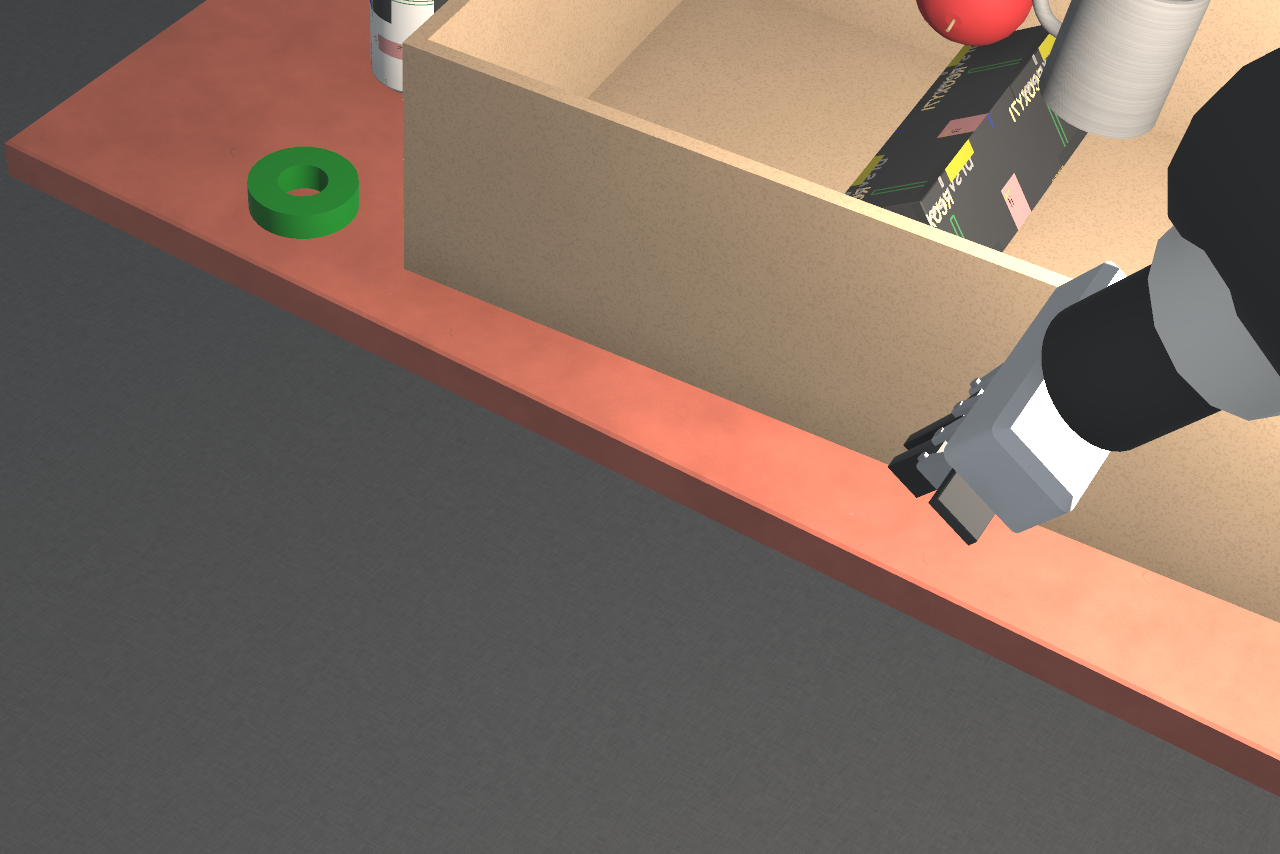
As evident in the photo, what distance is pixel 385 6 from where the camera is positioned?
1.721m

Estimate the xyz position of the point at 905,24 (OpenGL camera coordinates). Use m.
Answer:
(0.184, 0.279, -1.828)

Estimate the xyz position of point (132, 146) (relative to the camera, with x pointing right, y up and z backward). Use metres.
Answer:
(-0.329, 0.182, -1.710)

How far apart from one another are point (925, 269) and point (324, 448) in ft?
3.804

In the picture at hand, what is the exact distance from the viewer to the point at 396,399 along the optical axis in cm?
254.6

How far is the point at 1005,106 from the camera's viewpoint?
5.360 ft

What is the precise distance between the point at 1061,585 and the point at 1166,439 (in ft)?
0.353

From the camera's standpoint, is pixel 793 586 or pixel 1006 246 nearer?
pixel 1006 246

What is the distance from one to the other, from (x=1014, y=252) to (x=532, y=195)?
0.330 m

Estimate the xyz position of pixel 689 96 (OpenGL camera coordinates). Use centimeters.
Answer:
(3.3, 22.3, -177.8)

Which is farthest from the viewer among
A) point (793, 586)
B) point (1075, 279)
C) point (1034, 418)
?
point (793, 586)

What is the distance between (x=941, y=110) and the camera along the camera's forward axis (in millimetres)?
1655

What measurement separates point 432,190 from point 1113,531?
0.450m

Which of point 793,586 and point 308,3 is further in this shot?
point 793,586

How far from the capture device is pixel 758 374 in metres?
1.540

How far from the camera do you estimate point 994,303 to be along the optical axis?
4.658 ft

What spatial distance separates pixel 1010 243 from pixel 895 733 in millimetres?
705

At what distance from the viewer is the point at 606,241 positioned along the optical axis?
5.037 ft

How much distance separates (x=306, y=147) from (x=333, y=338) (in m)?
0.926

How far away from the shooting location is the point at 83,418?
2503 millimetres

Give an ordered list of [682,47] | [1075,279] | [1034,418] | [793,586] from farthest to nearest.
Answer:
[793,586] → [682,47] → [1075,279] → [1034,418]

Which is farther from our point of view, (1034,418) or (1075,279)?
(1075,279)

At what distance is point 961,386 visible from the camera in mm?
1467
